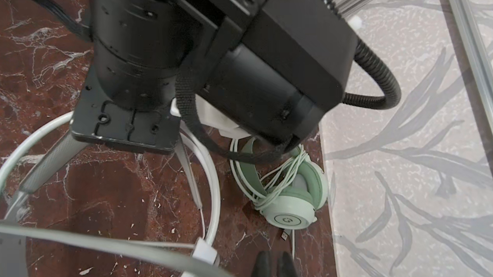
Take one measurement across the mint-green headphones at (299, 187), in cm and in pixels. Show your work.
Actual size ≈ 16.2 cm
Edges: (249, 198), (327, 181)
Size in pixels = √((327 - 249)² + (198 - 181)²) = 80 px
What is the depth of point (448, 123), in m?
0.561
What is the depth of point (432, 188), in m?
0.562
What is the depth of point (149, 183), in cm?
40.1
